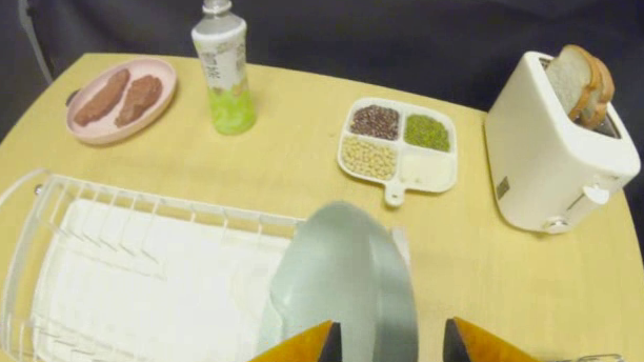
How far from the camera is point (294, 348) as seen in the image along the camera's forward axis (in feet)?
0.38

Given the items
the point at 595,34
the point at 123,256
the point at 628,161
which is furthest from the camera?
the point at 595,34

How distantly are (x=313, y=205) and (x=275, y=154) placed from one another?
0.355 ft

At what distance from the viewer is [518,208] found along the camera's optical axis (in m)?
0.37

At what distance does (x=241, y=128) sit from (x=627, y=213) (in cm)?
68.3

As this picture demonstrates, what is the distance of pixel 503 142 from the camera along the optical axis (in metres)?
0.41

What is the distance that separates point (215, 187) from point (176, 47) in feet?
1.41

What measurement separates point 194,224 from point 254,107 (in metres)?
0.25

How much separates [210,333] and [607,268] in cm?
54.4

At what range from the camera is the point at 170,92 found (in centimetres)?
51.1

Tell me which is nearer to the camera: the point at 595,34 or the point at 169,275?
the point at 169,275

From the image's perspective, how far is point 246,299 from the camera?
33.1 centimetres

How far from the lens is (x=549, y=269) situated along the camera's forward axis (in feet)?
1.20

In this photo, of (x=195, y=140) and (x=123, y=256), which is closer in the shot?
(x=123, y=256)

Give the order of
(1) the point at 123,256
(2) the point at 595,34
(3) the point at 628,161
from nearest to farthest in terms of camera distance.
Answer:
(3) the point at 628,161
(1) the point at 123,256
(2) the point at 595,34

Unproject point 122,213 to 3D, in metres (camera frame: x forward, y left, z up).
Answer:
(0.381, 0.263, -0.043)

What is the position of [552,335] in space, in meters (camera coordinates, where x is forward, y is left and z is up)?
(0.304, -0.274, -0.223)

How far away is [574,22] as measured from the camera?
394 millimetres

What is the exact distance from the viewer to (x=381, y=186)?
441 millimetres

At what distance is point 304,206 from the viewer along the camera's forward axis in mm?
415

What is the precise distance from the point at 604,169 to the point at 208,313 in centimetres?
45.3

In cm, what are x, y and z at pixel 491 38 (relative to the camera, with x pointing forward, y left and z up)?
(48.2, -27.6, 28.9)

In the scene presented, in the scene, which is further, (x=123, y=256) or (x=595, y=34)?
(x=595, y=34)
